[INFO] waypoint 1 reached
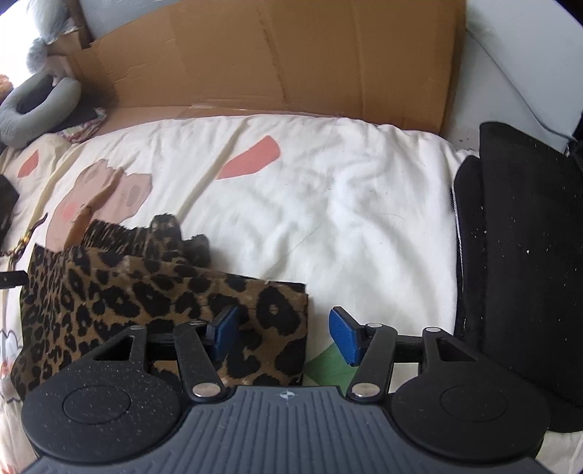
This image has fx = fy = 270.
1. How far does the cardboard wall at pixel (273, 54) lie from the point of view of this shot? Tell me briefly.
Roughly 29.0 centimeters from the viewpoint.
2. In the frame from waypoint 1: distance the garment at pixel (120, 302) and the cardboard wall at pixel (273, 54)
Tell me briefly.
Around 33.5 centimeters.
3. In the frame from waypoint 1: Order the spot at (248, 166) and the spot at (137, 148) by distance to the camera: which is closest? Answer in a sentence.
The spot at (248, 166) is closer.
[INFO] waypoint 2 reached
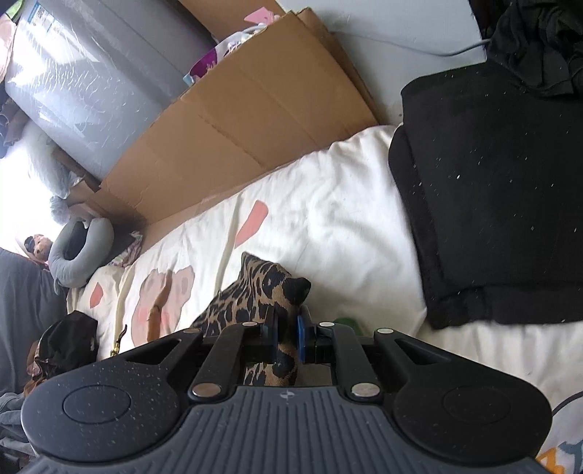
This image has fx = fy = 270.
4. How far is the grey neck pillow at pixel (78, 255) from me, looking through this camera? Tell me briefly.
Somewhere near 62.9 centimeters.
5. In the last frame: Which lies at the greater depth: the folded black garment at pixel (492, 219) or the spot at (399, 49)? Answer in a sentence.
I'd go with the spot at (399, 49).
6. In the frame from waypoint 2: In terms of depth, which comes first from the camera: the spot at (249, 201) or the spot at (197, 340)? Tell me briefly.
The spot at (197, 340).
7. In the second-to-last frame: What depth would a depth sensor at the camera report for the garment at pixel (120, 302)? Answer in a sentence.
The garment at pixel (120, 302) sits about 16.6 centimeters away.
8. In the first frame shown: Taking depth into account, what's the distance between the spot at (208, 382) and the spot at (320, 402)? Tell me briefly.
2.8 centimeters or so.
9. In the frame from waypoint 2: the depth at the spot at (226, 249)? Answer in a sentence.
The spot at (226, 249) sits about 39.9 centimeters away.
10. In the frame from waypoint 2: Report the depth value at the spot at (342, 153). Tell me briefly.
About 33.4 centimeters from the camera.
